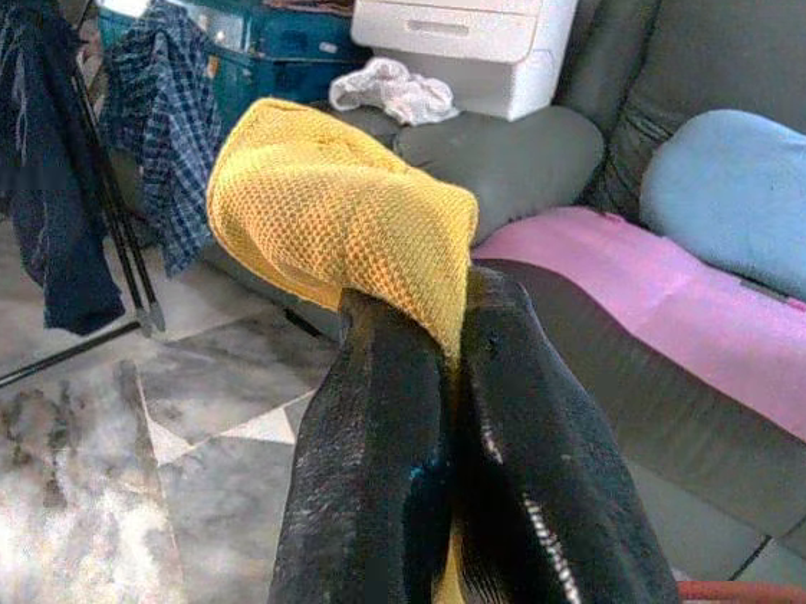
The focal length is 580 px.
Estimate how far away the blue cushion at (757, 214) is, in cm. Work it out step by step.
Actual size ~ 25.9 cm
Endpoints: (734, 272), (792, 131)
Size in pixels = sqrt((792 - 734)**2 + (272 - 131)**2) = 152 px
Distance = focal length * actual size / size in pixels = 580 * 25.9 / 152 = 98.8 cm
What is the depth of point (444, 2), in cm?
103.1
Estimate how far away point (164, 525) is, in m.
0.90
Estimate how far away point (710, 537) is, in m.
0.87
